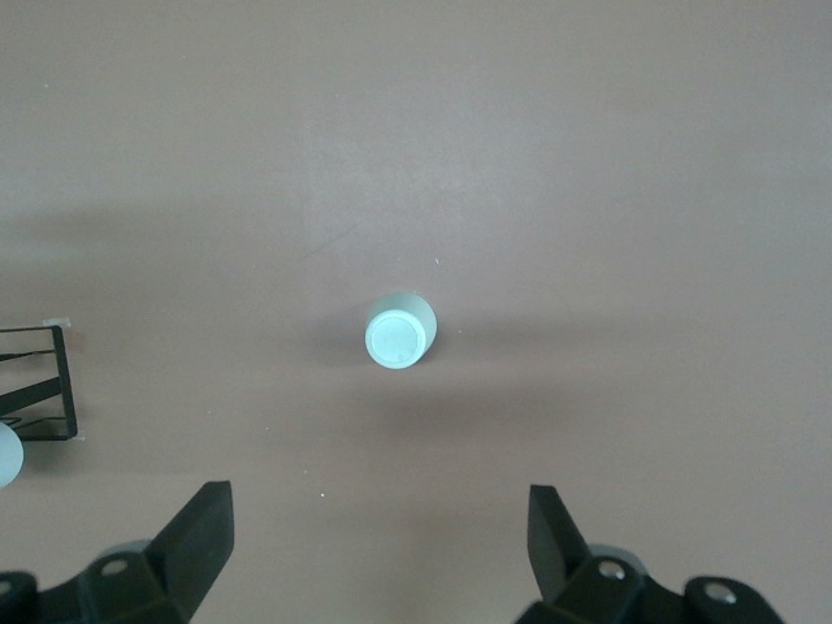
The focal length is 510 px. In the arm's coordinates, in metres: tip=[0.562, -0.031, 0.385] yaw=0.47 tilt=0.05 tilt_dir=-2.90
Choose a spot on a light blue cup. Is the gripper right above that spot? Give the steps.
Light blue cup: at (399, 334)
Spot straight below the gripper: (419, 343)
Gap right in the picture: about -0.018 m
Gap up in the picture: about 0.009 m
Picture right, in the arm's axes = (cos(yaw), sin(yaw)) = (cos(0.47), sin(0.47)) = (0.892, 0.453)
Picture up, in the arm's axes = (-sin(yaw), cos(yaw)) = (-0.453, 0.892)
Move = gap right * picture right + gap up * picture up = -0.018 * (0.892, 0.453) + 0.009 * (-0.453, 0.892) = (-0.020, 0.000) m
New position = tip + move = (0.562, -0.031) + (-0.020, 0.000) = (0.542, -0.031) m
Distance to move = sqrt((-0.020)^2 + 0.000^2) = 0.02000 m
Lined up (within 0.02 m)? 0.02000 >= 0.02, so no
